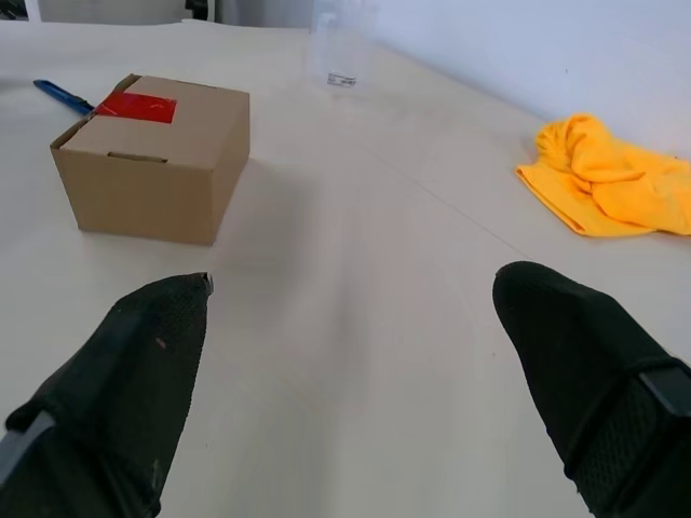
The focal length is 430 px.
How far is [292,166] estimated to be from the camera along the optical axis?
1.355ft

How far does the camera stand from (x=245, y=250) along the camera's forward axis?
0.301 metres

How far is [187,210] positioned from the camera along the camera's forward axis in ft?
0.910

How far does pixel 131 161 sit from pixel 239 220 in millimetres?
94

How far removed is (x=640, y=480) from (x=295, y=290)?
23.0cm

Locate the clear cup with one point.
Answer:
[340, 49]

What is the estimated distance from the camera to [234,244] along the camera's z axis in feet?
0.998

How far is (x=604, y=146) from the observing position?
0.485 m

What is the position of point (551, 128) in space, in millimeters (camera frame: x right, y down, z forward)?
(266, -162, 529)

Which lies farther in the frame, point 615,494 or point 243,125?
point 243,125

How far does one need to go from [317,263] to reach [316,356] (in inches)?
3.18

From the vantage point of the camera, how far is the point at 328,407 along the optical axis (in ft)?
0.721

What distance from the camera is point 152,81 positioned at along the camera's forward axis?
0.338 metres

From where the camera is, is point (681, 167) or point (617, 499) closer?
point (617, 499)

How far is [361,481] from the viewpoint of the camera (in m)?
0.195

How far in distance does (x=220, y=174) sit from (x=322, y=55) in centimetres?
38.1

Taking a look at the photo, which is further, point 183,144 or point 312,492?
point 183,144

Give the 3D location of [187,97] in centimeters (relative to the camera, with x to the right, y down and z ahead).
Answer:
(-11.5, -12.4, 32.6)
